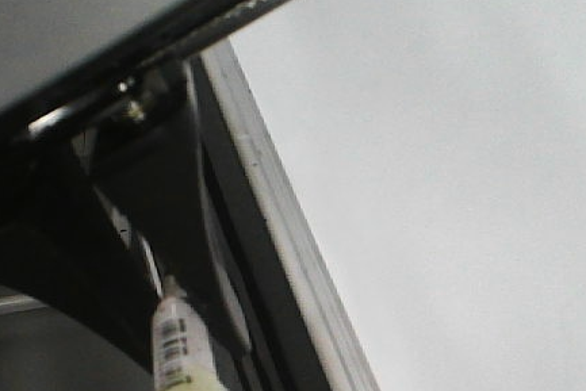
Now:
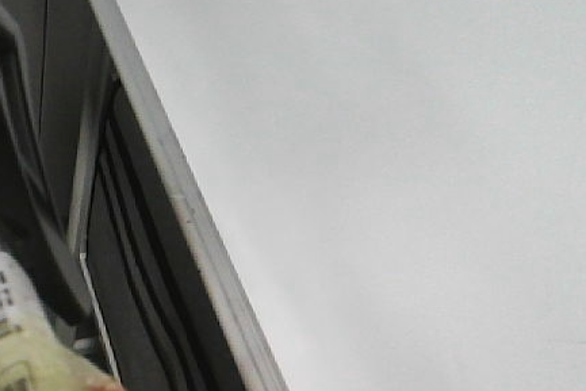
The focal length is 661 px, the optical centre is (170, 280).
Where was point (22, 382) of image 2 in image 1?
moved
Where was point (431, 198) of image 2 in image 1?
[538, 139]
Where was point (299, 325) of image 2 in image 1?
[377, 281]
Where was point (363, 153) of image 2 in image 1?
[458, 86]
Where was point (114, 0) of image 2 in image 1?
out of view
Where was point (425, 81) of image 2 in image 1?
[537, 1]
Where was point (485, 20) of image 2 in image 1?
out of view
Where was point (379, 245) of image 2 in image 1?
[474, 193]
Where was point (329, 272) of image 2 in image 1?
[413, 223]
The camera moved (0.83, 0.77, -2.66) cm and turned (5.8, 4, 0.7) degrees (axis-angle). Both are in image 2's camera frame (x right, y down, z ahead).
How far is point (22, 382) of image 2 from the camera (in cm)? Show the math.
Same point in image 1: it moved, so can't triangulate
Estimated depth ~ 9.6 cm
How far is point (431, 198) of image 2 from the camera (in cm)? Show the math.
Same point in image 1: (538, 139)
Lens distortion: small
With the camera's turn undone = (538, 139) rotated by (-5.8, -4, -0.7) degrees = (473, 207)
Disparity in x = 473 - 431 = 42 px
Pixels from centre = 473 - 170 = 303 px
Depth = (focal length * move right - pixels from centre * move ahead) / disparity = (661 * 0.83 - 303 * (-2.66)) / 42 = (548.63 - (-805.98)) / 42 = 1354.61 / 42 = 32.3 cm
